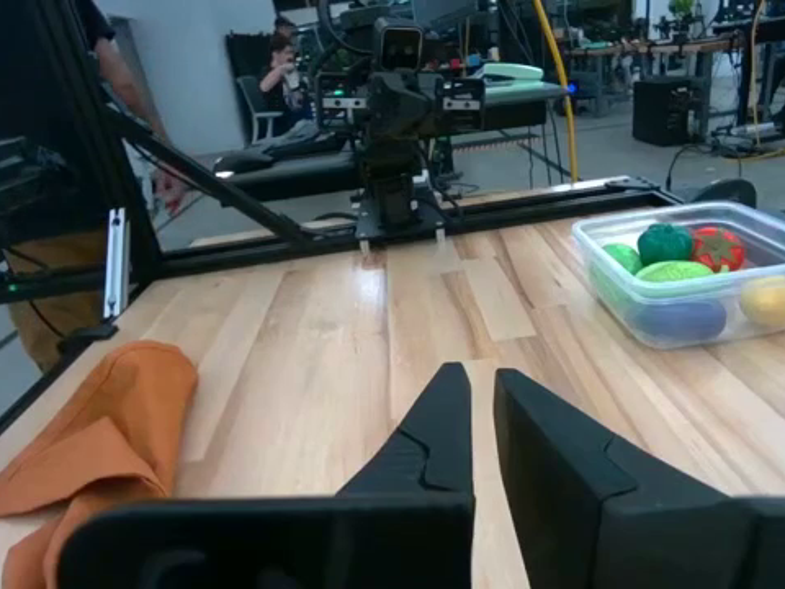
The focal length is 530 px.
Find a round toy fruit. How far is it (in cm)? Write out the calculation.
Location: (718, 251)
Edges: (694, 248), (744, 248)
Apparent size = 744 − 694 = 50 px
Real size ≈ 4.6 cm
Depth = focal length × real size / apparent size = 530 × 4.6 / 50 = 48.8 cm
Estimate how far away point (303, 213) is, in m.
1.03
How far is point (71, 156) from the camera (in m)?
0.71
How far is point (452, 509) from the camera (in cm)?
3.6
